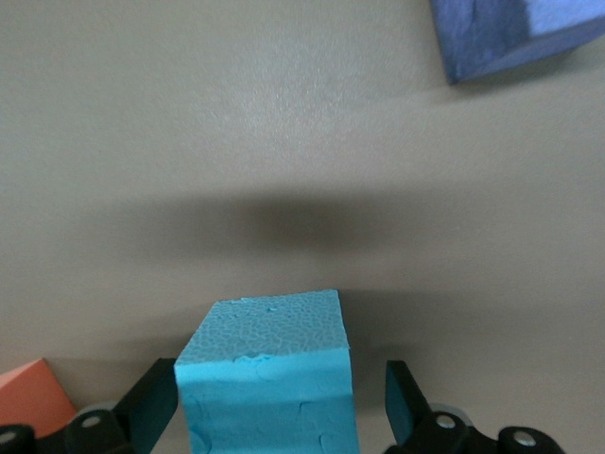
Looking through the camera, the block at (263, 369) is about 11.8cm away.
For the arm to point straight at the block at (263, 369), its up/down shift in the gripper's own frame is 2.2cm up.
